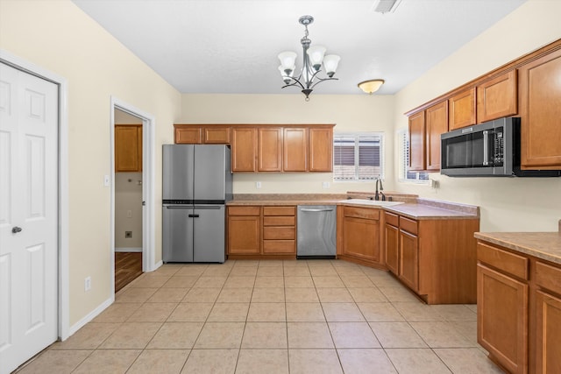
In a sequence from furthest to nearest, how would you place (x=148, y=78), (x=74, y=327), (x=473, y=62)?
1. (x=148, y=78)
2. (x=473, y=62)
3. (x=74, y=327)

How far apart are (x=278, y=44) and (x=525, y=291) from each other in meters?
2.90

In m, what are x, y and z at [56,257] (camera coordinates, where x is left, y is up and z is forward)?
(1.72, -0.54, 2.19)

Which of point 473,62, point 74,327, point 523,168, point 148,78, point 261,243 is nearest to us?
point 523,168

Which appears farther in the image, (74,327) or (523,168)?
(74,327)

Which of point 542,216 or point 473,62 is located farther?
point 473,62

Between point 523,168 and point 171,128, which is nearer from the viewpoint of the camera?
point 523,168

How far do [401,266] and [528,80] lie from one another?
211 centimetres

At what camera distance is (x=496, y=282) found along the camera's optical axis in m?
1.81

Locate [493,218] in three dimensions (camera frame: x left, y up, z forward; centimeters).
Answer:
(-199, -29, 266)

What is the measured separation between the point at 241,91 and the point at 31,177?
10.9 ft

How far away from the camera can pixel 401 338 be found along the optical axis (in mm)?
2234

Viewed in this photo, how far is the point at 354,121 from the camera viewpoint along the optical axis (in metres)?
4.96

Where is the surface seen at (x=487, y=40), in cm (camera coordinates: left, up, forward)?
(-201, 142, 275)

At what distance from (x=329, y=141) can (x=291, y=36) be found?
2040 millimetres

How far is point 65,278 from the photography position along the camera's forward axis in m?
2.23

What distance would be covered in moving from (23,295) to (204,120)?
3.54 metres

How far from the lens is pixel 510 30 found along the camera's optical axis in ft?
8.16

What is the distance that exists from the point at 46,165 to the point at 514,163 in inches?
131

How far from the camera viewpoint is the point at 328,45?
3.05 metres

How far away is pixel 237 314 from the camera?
8.57 feet

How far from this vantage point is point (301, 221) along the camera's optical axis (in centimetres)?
435

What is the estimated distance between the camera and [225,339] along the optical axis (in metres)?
2.22
